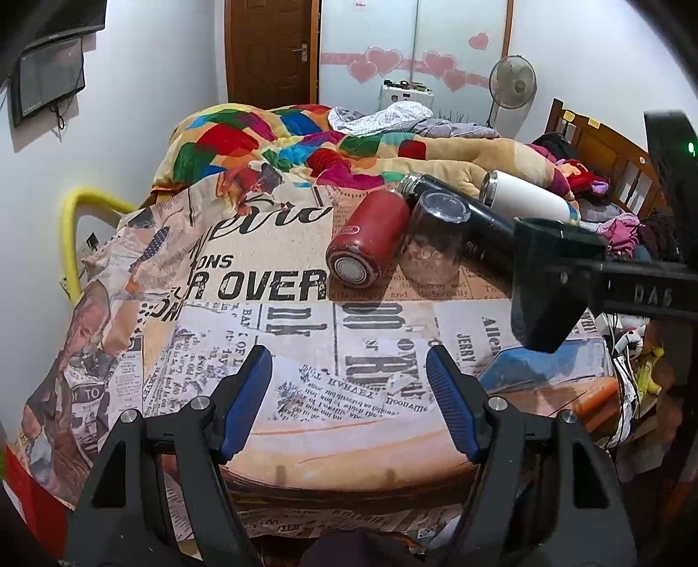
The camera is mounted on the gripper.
The distance from the camera to the point at [378, 59] exceeds that to the point at [456, 266] by 1223 millimeters.
The distance from the camera to the point at [557, 162] exceeds that to the point at [495, 232] by 648 millimeters.
The distance from the camera to the point at [461, 117] exceeds that to the point at [469, 361] by 1572 millimeters.
By my estimate, the point at [532, 135] is 1377 millimeters from the camera.
Between the point at [469, 361] and the point at [532, 135], the distance is 2006 millimeters.
